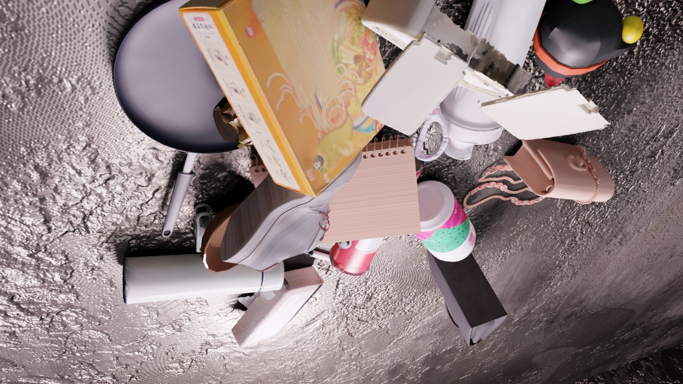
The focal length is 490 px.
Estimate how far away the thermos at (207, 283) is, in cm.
73.5
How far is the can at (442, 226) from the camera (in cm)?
82.0
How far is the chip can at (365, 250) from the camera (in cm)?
74.9
